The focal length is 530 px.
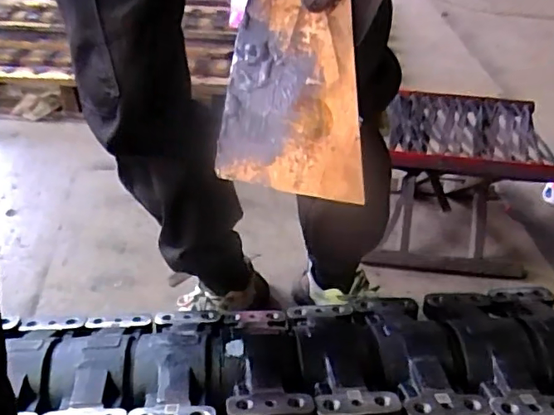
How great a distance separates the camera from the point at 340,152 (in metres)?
0.40

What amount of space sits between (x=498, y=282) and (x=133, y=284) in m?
0.65

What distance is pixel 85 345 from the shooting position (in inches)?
22.02

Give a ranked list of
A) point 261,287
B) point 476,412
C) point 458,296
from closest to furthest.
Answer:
point 476,412 < point 458,296 < point 261,287

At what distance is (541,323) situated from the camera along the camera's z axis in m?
0.62

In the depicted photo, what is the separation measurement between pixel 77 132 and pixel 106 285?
1.623 ft

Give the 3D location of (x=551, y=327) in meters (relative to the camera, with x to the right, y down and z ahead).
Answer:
(0.314, 0.140, 0.618)

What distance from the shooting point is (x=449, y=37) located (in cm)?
199.3

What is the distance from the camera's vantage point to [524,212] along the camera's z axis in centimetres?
119.3

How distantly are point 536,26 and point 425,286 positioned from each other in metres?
1.53

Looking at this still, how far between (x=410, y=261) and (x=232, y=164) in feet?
2.28

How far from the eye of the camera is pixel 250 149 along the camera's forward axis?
1.339 ft

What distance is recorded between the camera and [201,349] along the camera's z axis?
0.56 metres

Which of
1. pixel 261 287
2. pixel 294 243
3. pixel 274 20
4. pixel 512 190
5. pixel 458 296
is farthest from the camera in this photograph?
pixel 512 190

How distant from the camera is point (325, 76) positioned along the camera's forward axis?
0.40 meters

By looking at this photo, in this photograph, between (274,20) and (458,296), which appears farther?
(458,296)

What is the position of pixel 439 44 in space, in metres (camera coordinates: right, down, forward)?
(0.581, -0.582, 2.017)

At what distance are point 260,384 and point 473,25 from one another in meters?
1.89

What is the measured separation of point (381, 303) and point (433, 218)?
0.45 metres

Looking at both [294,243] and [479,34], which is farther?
[479,34]

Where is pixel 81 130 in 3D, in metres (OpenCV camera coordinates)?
(-0.471, -0.183, 1.284)

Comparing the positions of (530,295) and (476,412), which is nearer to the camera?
(476,412)

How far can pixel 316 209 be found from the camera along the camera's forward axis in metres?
0.78
